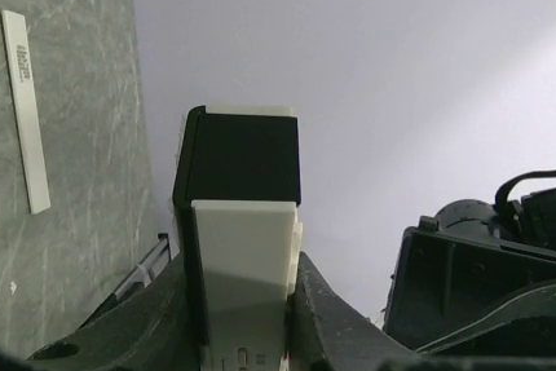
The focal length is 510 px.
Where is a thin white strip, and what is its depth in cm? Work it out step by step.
Pixel: (14, 26)
Edge pixels: (12, 12), (40, 211)
Size in the image = sqrt((40 - 12)^2 + (211 - 12)^2) = 201 px
Physical size: about 15.2 cm
Depth = focal length * physical size / size in the image = 510 * 15.2 / 201 = 38.6 cm
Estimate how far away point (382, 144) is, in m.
0.791
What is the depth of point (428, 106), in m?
0.781
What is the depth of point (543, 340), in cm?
25.6
